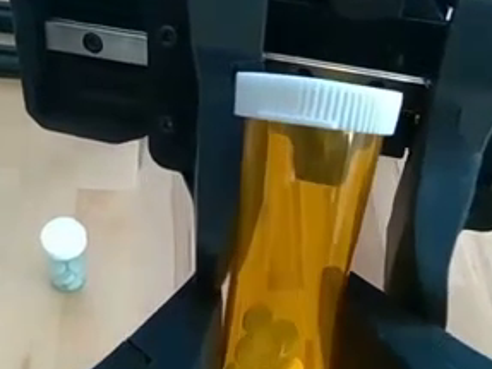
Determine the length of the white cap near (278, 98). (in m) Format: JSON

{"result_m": 0.027}

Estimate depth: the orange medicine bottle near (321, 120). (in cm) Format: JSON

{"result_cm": 8.8}

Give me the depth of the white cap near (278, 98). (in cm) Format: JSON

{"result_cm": 8.8}

